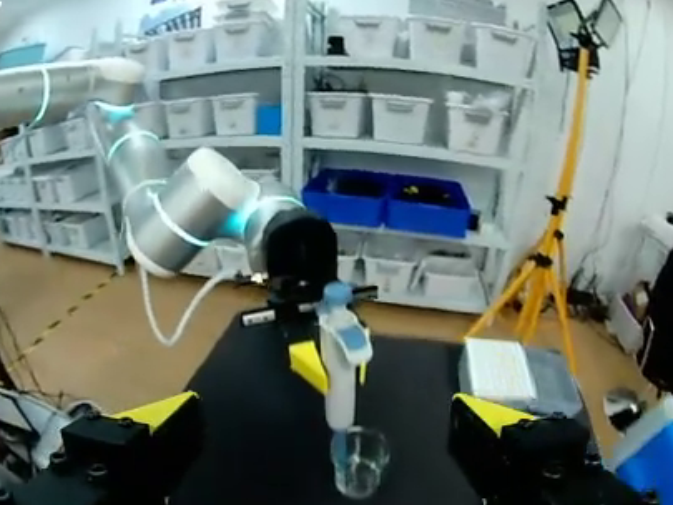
Estimate depth: the pipette seen at x=341, y=361. [m]
0.23 m
Let me know the depth of point x=381, y=171. [m]
2.22 m
What's the z-distance of point x=115, y=269 from the camera in m?
2.34 m
Judging from the image, how far is point x=185, y=17 from the pipette seen at x=341, y=361 in m?
2.70 m
Point x=185, y=17 closer than 1 m to the lens? True or false?
False
Between point x=381, y=171 and point x=378, y=359, how far is it in m?
1.78 m
